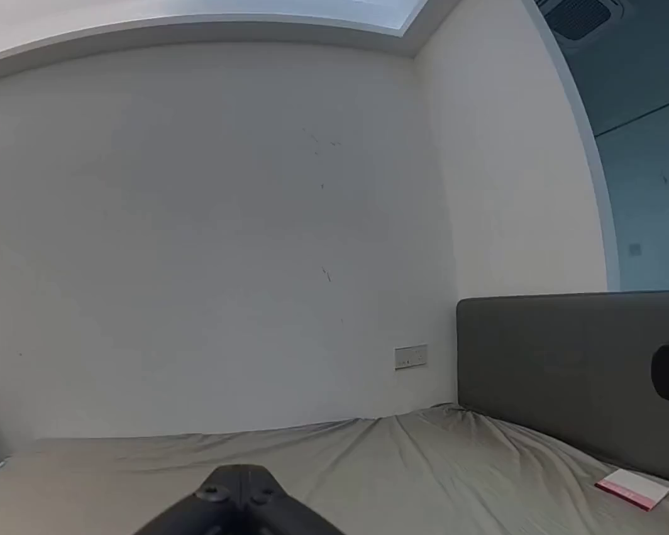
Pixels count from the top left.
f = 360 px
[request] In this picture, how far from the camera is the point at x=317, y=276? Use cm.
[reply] 152.4 centimetres.
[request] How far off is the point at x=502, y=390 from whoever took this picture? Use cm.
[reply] 135.4 centimetres.
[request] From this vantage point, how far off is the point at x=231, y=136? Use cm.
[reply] 148.3 centimetres.
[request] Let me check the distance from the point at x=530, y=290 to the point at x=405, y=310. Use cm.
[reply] 57.5 centimetres.
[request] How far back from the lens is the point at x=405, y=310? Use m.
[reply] 1.640 metres.
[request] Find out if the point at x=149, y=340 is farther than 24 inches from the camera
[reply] Yes.
